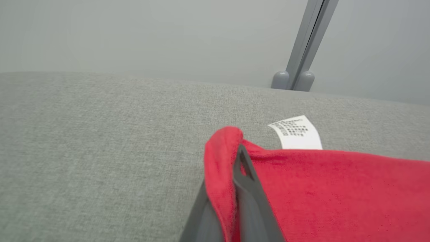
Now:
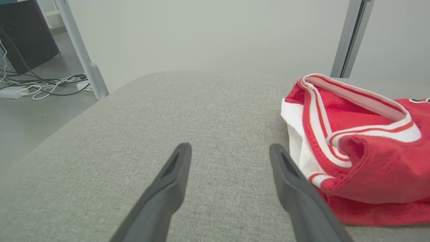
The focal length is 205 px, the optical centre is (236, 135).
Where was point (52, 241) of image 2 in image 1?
out of view
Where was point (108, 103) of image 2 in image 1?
out of view
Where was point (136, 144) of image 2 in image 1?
out of view
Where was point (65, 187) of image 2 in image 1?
out of view
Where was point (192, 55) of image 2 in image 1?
[84, 27]
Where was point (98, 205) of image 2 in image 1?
out of view
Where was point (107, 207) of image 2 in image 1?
out of view
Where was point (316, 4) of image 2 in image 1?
out of view
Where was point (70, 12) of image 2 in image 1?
out of view
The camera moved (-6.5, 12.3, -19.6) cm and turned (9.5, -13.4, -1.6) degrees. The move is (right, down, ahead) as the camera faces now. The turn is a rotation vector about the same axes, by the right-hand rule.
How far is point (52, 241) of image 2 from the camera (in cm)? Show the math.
Match in image 1: out of view, so can't triangulate
Estimated depth ≈ 16.8 cm
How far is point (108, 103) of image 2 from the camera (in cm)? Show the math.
Match in image 1: out of view, so can't triangulate
Estimated depth ≈ 36.9 cm
